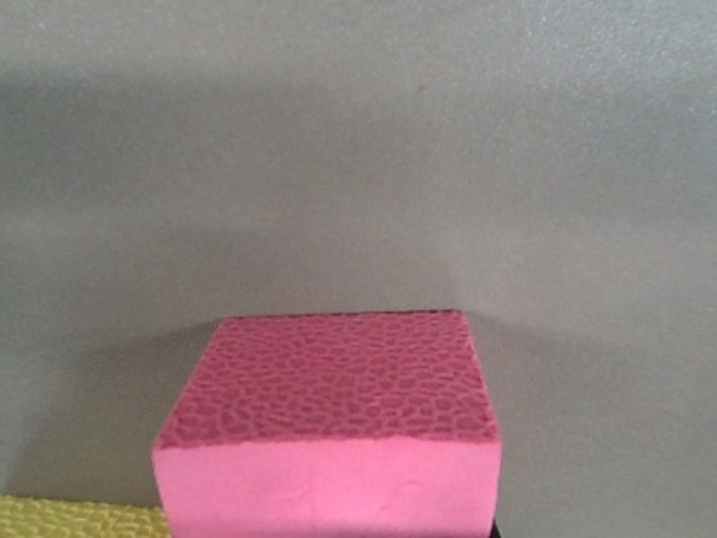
- farther from camera (point [586, 492] vs the red block near [328, 503]): point [586, 492]
- farther from camera (point [533, 232] vs point [331, 526]): point [533, 232]
- farther from camera (point [379, 370] vs point [609, 291]): point [609, 291]
- Euclidean point [609, 291]–point [379, 370] (meters): 0.07
- point [130, 266] distance from viewpoint (meters): 0.17
- point [641, 20] depth estimate (meters): 0.15
- point-to-point distance point [586, 492]–point [331, 526] (meters): 0.10
